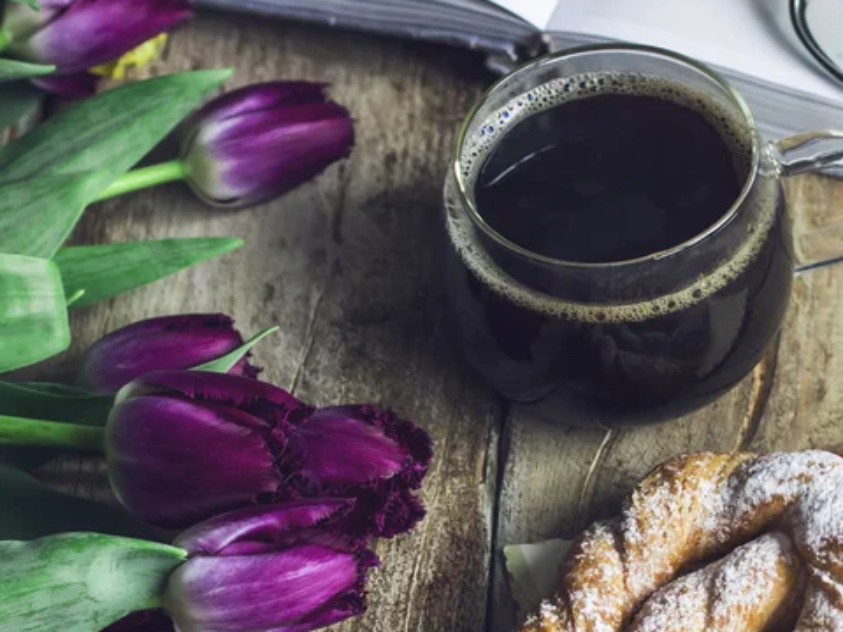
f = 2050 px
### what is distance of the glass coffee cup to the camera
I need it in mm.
522

